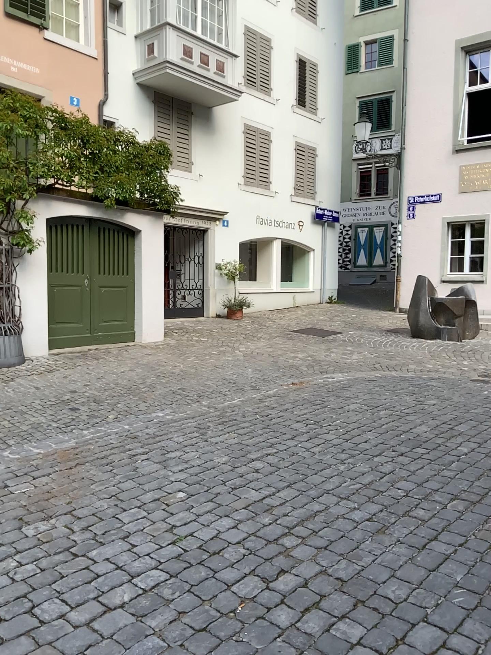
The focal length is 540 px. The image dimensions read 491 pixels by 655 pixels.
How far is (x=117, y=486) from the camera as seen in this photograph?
351 centimetres

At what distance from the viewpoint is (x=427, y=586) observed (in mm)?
2432

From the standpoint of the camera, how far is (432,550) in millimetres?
2740

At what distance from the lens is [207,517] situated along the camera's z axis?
10.1 feet

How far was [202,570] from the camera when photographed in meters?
2.54

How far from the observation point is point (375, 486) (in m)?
3.54

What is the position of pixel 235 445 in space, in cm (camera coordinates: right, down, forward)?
(-9, 95, 434)

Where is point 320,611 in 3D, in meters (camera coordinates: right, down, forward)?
(0.30, 1.18, 2.25)

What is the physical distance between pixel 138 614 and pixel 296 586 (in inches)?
27.3

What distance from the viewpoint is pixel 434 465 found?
3893 millimetres

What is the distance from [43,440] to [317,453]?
221cm

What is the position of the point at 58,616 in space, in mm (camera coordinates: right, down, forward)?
(-766, 1188, 2221)

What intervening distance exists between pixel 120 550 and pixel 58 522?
1.67ft

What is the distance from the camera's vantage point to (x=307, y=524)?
301 cm

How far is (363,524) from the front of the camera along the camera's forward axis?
9.87 ft
